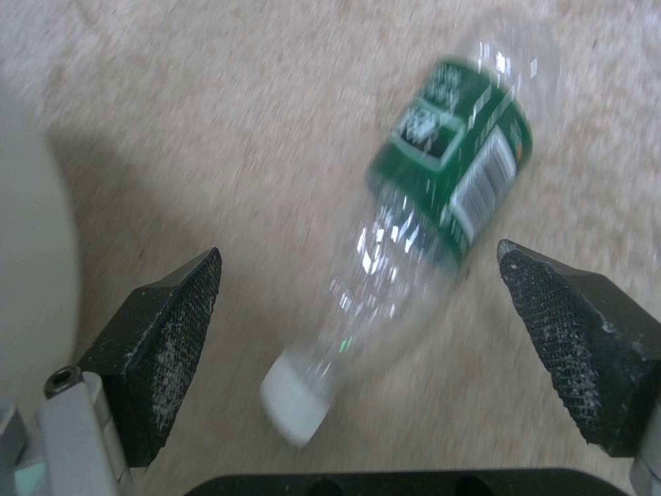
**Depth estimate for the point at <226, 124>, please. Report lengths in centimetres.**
23.6 cm

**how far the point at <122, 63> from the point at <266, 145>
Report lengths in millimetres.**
132 mm

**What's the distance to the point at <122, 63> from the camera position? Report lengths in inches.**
10.1 in

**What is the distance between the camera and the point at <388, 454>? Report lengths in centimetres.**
18.4 cm

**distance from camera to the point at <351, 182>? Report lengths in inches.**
8.5 in

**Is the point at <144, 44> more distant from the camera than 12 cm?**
yes

